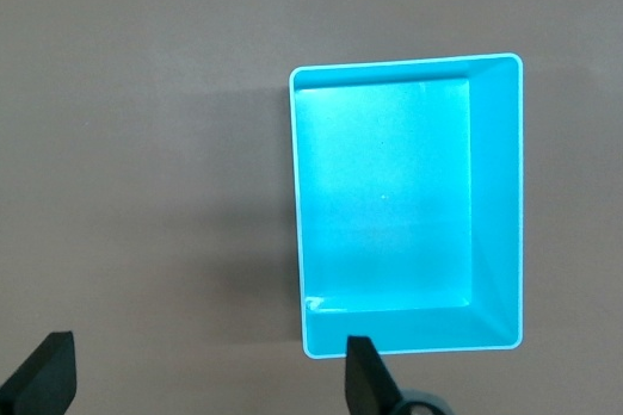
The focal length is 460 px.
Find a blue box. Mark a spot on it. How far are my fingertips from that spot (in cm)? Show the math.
Where the fingertips would meet: pixel (214, 347), depth ≈ 16.4 cm
Blue box: pixel (407, 147), depth ≈ 58.4 cm
Ahead = object depth - fingertip depth = 58.4 - 16.4 = 42.0 cm
Right of the fingertips ≈ 21.6 cm
Down from the fingertips ≈ -10.1 cm
Straight-line distance = √(ahead² + right² + down²) = √(42.0² + 21.6² + (-10.1)²) = 48.3 cm
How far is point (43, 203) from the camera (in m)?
0.61
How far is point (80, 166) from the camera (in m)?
0.60
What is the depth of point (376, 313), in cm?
59.9
